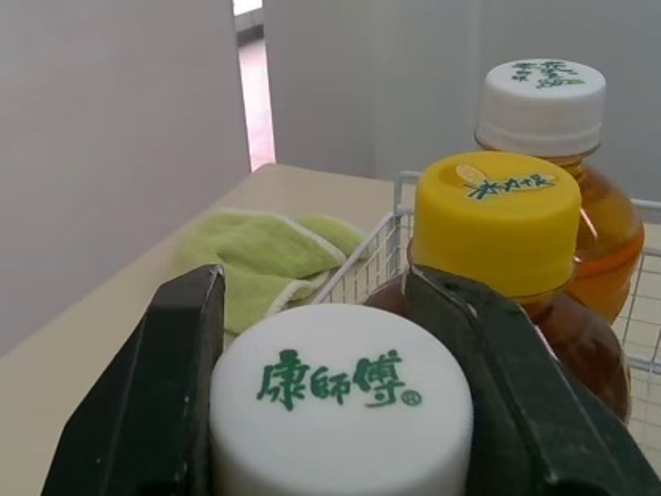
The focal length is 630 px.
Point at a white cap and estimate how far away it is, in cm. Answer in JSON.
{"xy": [340, 439], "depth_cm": 6.6}
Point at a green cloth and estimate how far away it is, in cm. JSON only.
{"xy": [261, 259], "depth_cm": 53.8}
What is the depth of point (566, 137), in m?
0.155
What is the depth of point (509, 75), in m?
0.165
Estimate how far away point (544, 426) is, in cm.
6.0
